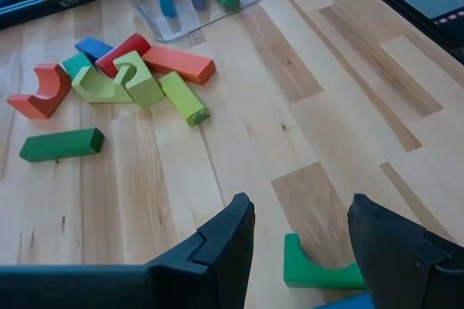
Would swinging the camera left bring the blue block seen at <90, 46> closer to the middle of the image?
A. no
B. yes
B.
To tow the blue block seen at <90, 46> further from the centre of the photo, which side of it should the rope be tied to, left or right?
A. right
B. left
B.
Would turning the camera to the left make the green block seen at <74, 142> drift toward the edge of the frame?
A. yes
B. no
B.
